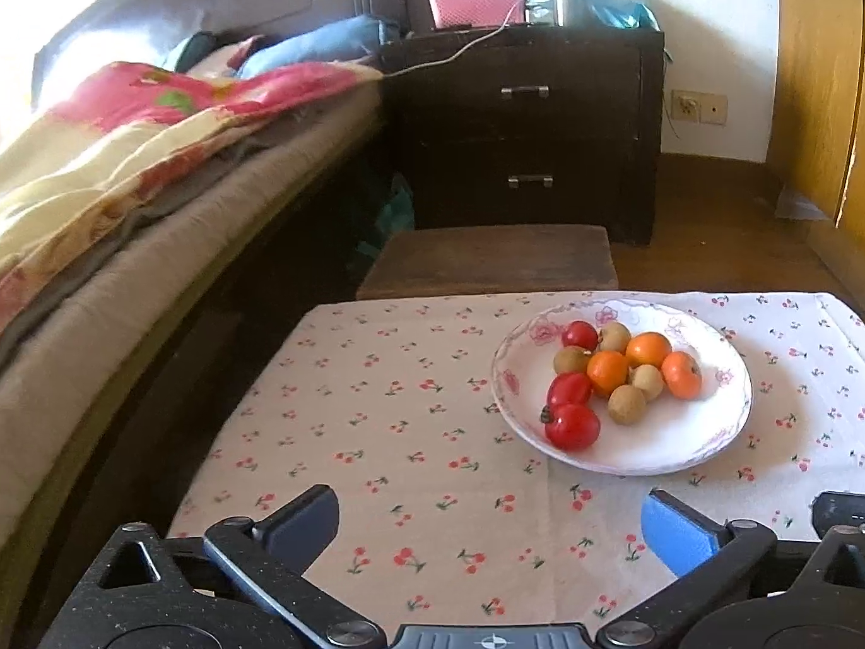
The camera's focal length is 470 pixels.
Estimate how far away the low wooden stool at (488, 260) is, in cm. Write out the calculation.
Actual span ≈ 27.6 cm
Opposite edges: (373, 265), (610, 255)
Span in the image = √((610 − 373)² + (265 − 255)²) = 237 px
Depth = focal length × actual span / span in the image = 470 × 27.6 / 237 = 54.7 cm
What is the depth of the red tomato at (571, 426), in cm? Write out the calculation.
Actual span ≈ 3.6 cm
Opposite edges: (545, 432), (599, 421)
Span in the image = √((599 − 545)² + (432 − 421)²) = 55 px
Depth = focal length × actual span / span in the image = 470 × 3.6 / 55 = 30.8 cm
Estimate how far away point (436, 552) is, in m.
0.265
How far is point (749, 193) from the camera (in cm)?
122.6
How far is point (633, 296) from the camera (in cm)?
44.3
